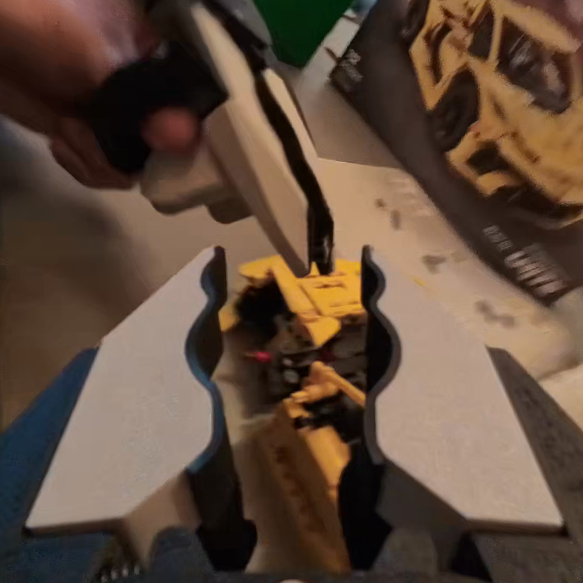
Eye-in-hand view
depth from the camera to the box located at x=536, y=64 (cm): 42.7
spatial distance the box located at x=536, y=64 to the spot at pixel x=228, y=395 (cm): 42.4
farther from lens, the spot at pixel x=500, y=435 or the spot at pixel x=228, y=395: spot at pixel x=228, y=395
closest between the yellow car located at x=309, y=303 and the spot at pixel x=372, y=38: yellow car located at x=309, y=303
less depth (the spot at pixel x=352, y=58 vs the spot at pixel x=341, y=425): spot at pixel x=341, y=425
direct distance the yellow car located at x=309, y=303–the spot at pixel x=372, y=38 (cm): 42.6
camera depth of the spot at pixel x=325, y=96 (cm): 54.5
